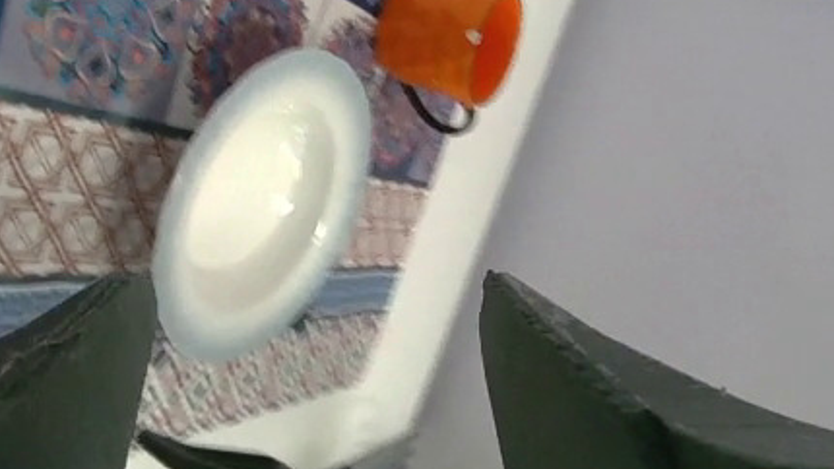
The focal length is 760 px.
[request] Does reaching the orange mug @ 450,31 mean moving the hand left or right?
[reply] Right.
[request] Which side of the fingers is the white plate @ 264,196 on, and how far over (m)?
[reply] Left by 0.035 metres.
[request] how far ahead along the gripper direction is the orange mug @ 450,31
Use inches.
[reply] 14.0 inches.
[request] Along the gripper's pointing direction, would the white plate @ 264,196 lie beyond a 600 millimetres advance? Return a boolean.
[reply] False
